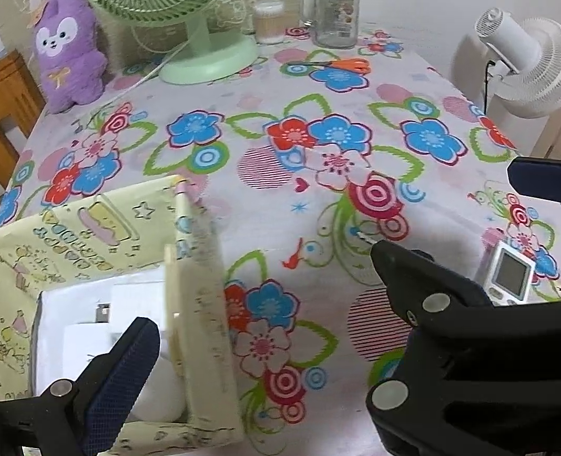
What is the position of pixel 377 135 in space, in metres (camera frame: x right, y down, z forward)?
(0.109, -0.104, 0.345)

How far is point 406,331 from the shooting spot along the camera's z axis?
8.64 inches

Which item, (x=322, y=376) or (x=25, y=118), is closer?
(x=322, y=376)

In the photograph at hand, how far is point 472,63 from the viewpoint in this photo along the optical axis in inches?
28.18

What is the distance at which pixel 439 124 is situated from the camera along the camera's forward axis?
0.356m

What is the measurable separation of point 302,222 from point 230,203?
0.235 ft

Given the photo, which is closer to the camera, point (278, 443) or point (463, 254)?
point (278, 443)

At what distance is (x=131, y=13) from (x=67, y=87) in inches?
7.86

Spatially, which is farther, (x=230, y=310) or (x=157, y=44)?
(x=157, y=44)

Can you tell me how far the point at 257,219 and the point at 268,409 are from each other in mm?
162

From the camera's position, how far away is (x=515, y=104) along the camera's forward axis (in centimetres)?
56.7

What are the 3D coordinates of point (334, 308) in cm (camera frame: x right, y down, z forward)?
(4.1, 6.1, 23.7)

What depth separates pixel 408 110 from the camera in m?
0.375

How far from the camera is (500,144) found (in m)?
0.335

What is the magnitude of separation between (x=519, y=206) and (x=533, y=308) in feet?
1.005

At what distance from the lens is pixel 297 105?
38.7 centimetres

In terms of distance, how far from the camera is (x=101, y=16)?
1.407ft
